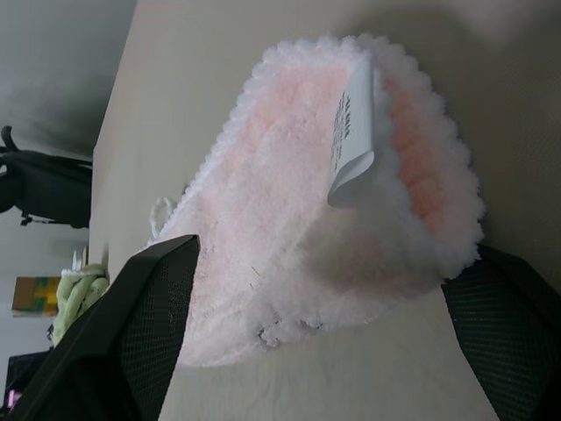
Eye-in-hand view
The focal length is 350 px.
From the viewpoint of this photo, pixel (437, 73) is 96 mm away.
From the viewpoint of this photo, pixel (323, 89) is 109 mm away.
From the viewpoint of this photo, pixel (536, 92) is 81 mm away.
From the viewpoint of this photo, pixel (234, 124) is 146 mm away.
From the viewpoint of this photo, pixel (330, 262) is 89 mm away.
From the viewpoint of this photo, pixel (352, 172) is 72 mm away.
